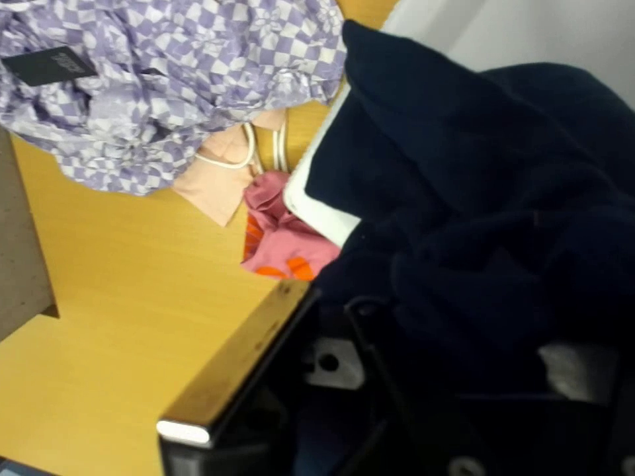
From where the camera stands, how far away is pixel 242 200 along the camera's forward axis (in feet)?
1.927

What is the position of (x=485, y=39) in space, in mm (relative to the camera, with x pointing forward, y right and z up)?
(296, 105, 124)

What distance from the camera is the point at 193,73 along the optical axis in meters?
0.461

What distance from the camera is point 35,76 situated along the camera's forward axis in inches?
20.45

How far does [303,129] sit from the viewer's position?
522mm

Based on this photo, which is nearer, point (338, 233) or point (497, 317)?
point (497, 317)

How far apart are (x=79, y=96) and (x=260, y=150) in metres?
0.190

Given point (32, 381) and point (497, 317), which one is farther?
point (32, 381)

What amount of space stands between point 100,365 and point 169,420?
826 millimetres

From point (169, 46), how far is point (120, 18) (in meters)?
0.058

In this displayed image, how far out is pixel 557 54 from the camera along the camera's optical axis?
0.283 meters

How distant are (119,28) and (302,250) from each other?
10.67 inches

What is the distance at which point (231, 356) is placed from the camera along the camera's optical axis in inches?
3.81

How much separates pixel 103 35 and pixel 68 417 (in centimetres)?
73.1

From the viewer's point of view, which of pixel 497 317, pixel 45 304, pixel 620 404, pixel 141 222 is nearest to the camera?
pixel 620 404

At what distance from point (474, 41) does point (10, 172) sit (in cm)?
62.9

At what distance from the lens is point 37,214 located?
71.2cm

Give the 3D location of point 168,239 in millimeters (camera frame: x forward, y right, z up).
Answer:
(656, -195, -2)

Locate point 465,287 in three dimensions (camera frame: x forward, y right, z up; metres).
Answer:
(0.109, 0.034, -0.011)

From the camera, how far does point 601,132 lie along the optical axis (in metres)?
0.158

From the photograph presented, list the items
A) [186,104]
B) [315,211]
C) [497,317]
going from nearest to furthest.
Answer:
[497,317] < [315,211] < [186,104]

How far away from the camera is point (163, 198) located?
0.627m

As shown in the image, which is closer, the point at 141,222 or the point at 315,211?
the point at 315,211
